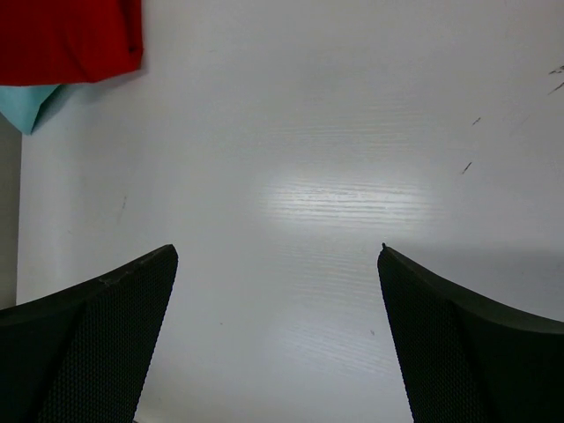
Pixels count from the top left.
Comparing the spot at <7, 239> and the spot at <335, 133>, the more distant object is the spot at <7, 239>.
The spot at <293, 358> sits 34 cm from the camera.
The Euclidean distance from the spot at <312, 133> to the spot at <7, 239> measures 68 cm.
